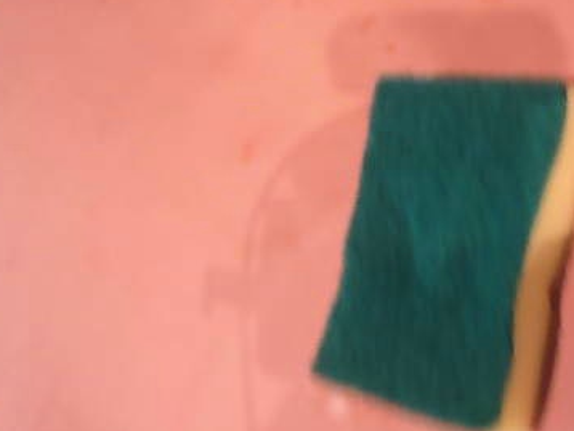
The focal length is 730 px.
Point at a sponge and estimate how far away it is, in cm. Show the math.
Pixel: (475, 162)
Endpoints: (421, 412), (494, 80)
Size in pixels = sqrt((494 - 421)**2 + (412 - 80)**2) = 340 px
Real size ~ 10.2 cm
Depth = focal length * real size / size in pixels = 730 * 10.2 / 340 = 21.9 cm
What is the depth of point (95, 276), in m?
0.359
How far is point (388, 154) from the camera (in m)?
0.238
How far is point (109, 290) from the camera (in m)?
0.351
